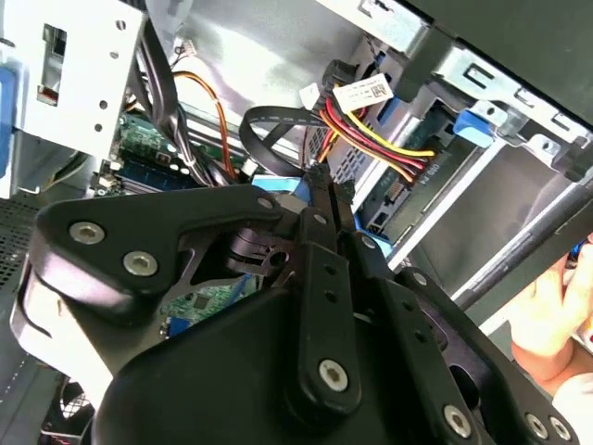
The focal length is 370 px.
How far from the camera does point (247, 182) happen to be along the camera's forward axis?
28.9 cm

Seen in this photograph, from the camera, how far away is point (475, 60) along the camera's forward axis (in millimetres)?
130

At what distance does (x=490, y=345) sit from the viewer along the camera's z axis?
0.100 m

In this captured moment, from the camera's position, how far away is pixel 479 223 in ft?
0.781

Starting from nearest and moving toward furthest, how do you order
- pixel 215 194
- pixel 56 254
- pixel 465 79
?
pixel 56 254
pixel 215 194
pixel 465 79

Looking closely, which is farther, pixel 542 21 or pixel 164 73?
pixel 164 73

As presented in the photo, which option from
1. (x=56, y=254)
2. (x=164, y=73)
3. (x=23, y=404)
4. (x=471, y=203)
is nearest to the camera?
(x=56, y=254)

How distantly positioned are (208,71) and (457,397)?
279 millimetres

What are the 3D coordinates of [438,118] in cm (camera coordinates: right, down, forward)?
(6.5, -4.6, 16.5)

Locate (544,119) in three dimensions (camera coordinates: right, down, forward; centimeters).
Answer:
(10.0, -4.1, 14.6)

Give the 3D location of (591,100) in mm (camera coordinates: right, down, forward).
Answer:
(113, -46, 139)

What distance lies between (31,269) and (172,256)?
1.00 inches

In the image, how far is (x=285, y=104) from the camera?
0.303m

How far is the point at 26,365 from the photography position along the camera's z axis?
330 mm

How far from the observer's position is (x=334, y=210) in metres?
0.141

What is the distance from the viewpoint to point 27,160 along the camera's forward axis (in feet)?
0.534

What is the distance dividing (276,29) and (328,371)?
266mm

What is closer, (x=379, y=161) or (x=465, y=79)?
(x=465, y=79)

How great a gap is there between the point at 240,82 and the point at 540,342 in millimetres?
467

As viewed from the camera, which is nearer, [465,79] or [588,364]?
[465,79]

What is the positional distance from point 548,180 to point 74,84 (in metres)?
0.230

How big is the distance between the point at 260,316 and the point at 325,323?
0.046 ft

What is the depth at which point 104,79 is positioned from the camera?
5.22 inches
